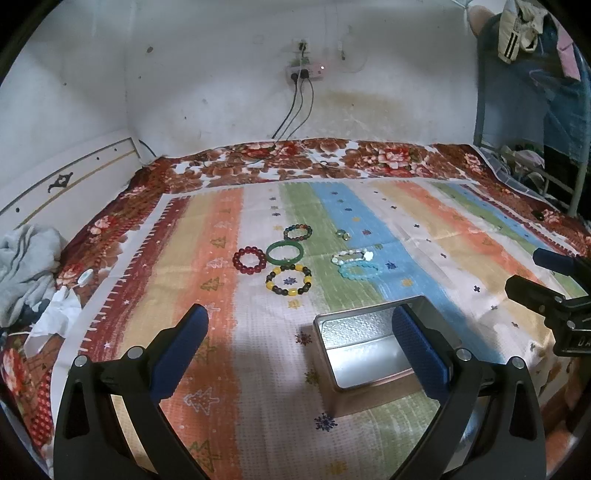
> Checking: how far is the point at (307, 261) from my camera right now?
0.418 m
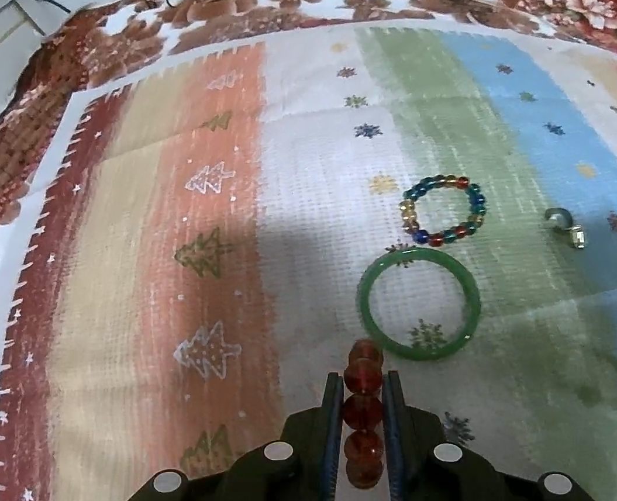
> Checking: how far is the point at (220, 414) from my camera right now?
0.183 m
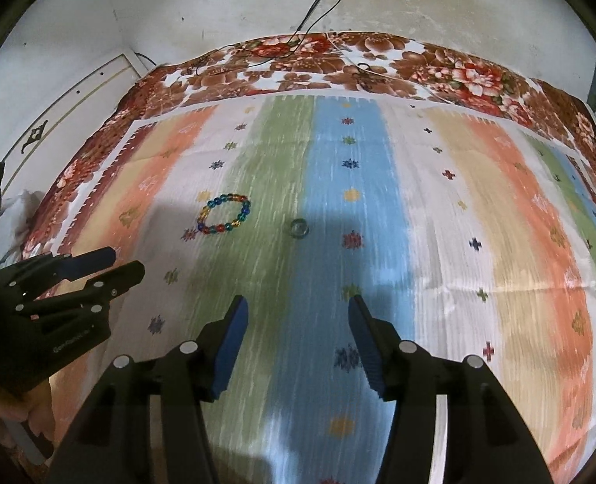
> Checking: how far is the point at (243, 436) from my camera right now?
0.144 m
